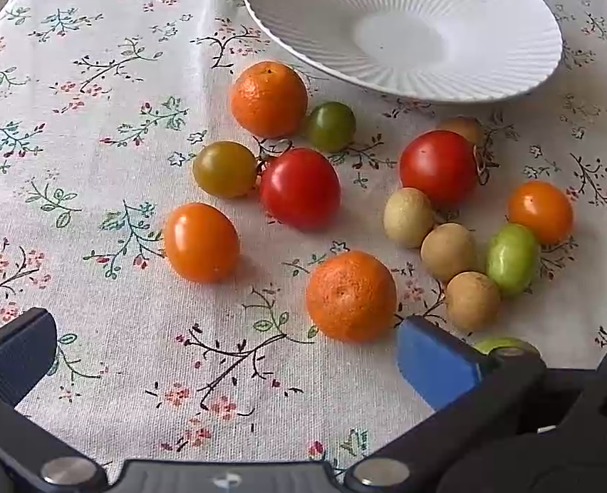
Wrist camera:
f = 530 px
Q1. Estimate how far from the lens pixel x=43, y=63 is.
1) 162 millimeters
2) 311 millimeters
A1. 2)

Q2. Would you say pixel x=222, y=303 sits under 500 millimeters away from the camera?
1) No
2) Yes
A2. 2)

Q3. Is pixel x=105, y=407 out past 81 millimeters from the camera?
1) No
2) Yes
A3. 2)

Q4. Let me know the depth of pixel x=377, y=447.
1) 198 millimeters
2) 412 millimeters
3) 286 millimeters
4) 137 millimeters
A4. 1)

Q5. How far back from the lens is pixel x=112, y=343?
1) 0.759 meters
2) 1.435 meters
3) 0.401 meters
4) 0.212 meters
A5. 4)

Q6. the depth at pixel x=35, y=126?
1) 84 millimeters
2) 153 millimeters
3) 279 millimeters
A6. 3)

